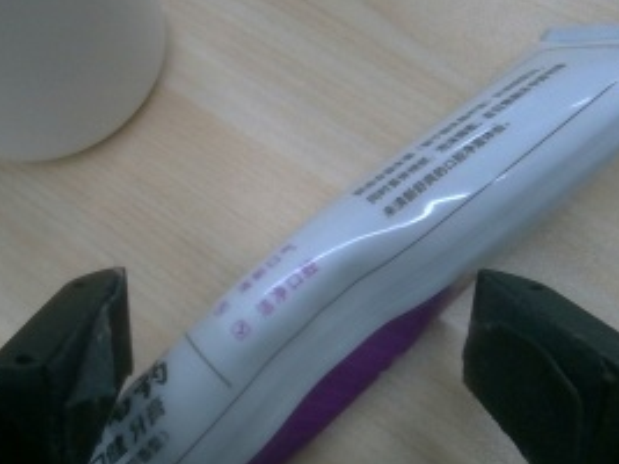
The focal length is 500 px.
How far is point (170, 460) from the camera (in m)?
0.088
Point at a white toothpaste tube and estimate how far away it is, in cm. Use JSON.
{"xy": [297, 337], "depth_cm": 9.4}
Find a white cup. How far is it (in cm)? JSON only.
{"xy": [26, 61], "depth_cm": 10.4}
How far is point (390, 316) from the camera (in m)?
0.099
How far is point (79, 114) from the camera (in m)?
0.125
